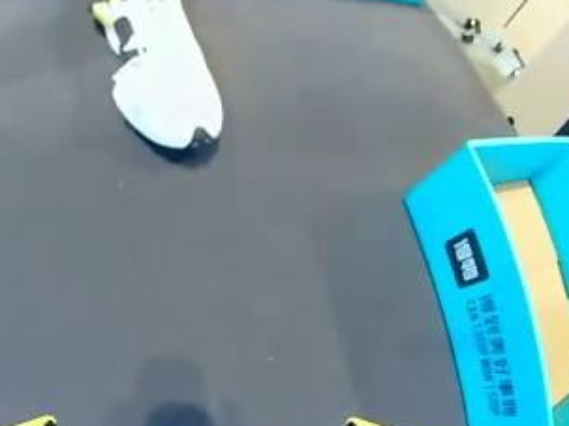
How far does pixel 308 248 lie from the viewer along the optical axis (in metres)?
0.44

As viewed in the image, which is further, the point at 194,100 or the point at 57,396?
the point at 194,100

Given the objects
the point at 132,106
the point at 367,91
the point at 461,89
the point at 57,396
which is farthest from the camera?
the point at 461,89

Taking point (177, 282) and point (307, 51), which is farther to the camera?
point (307, 51)

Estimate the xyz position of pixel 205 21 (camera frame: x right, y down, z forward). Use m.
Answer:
(-0.104, -0.295, 0.545)

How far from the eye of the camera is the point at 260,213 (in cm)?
43.8

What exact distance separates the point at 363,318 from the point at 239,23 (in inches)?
17.80

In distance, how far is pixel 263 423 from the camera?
0.35 metres

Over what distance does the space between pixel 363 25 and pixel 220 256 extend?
1.615 ft

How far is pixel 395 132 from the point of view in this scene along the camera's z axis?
54.6 centimetres

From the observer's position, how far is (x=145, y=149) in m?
0.43

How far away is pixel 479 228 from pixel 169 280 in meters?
0.33

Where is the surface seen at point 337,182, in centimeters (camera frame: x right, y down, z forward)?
(6.5, -3.7, 48.2)

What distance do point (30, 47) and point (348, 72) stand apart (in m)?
0.47

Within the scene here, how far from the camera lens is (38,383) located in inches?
11.95

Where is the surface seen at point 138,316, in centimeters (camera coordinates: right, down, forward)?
(-14.3, 10.0, 35.9)

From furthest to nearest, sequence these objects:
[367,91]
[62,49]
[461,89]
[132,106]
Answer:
[461,89] > [367,91] > [62,49] > [132,106]

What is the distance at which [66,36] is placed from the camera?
478mm

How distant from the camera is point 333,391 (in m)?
0.38

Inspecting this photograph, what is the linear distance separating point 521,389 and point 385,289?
19.6 cm

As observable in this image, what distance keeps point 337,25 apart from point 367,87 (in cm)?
14.0

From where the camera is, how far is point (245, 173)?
1.486 ft

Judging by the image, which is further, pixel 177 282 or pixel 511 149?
pixel 511 149
